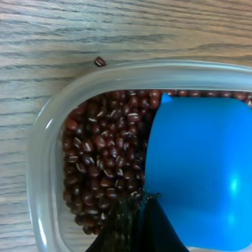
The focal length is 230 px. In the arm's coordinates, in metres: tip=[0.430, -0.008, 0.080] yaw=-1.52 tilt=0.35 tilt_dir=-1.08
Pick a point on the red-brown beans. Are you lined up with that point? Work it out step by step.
Red-brown beans: at (102, 168)
Spot straight below the gripper: (122, 167)
Offset right in the image ≈ -0.011 m
Offset up in the image ≈ 0.001 m
Image right, in the arm's axes = (cos(yaw), sin(yaw)) = (cos(-1.52), sin(-1.52)) = (0.051, -0.999)
Image up, in the arm's axes = (-sin(yaw), cos(yaw)) = (0.999, 0.051)
Move = offset right × image right + offset up × image up = -0.011 × (0.051, -0.999) + 0.001 × (0.999, 0.051) = (0.000, 0.011) m
Goal = tip + move = (0.430, -0.008) + (0.000, 0.011) = (0.430, 0.003) m
Distance to move = √(0.000² + 0.011²) = 0.011 m
Lined up (within 0.02 m)? 0.011 < 0.02, so yes
